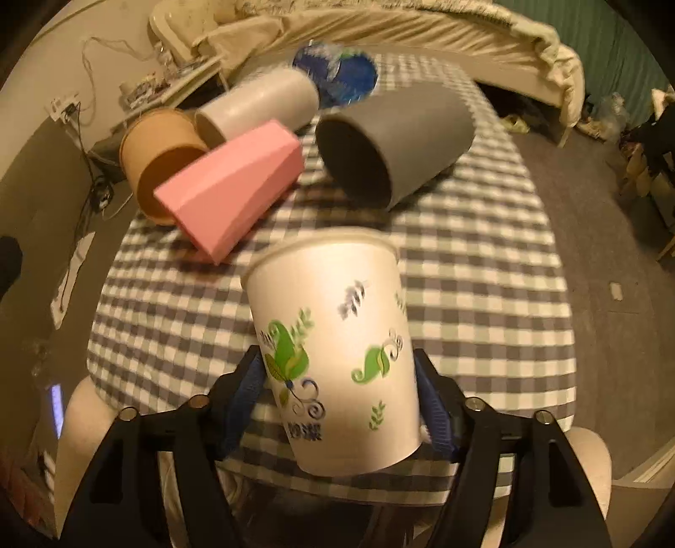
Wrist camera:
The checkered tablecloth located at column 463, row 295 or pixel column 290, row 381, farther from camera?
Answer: The checkered tablecloth located at column 463, row 295 lies farther out.
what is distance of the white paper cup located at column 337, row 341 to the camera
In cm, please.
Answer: It's roughly 8 cm from the lens.
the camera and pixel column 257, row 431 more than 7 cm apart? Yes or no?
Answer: Yes.
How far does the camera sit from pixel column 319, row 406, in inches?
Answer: Close to 3 in.
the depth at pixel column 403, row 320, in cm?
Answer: About 9 cm from the camera.
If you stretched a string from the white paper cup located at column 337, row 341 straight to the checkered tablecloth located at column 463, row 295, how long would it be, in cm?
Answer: They're about 10 cm apart.
